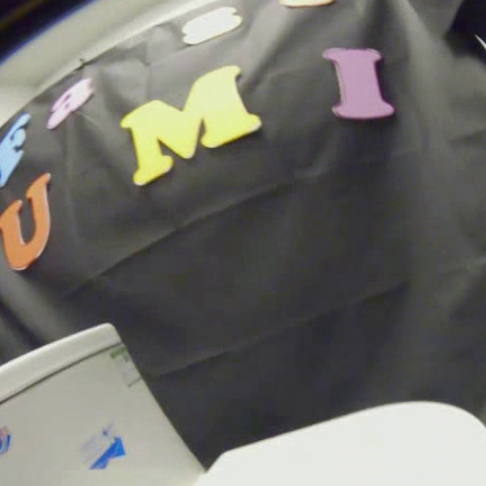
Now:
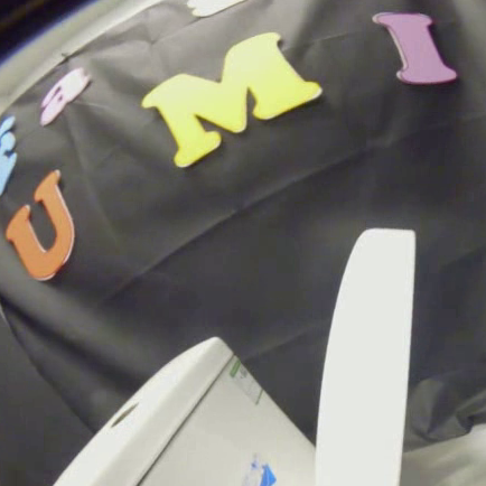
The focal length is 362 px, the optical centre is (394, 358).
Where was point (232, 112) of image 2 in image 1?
[185, 139]
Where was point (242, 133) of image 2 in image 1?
[190, 159]
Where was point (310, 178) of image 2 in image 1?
[243, 206]
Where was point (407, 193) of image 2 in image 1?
[326, 227]
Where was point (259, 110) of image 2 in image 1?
[206, 139]
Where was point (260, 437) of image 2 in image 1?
[124, 413]
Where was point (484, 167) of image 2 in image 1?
[405, 201]
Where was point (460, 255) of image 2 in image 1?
[380, 291]
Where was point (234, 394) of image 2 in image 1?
[109, 371]
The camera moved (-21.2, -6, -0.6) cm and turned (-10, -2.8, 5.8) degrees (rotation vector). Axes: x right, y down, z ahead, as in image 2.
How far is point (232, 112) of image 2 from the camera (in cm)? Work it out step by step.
In image 1: (185, 139)
Lens distortion: too large to triangulate
Depth ≈ 60.2 cm
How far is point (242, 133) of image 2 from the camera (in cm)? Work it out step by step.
In image 1: (190, 159)
Lens distortion: too large to triangulate
Depth ≈ 65.1 cm
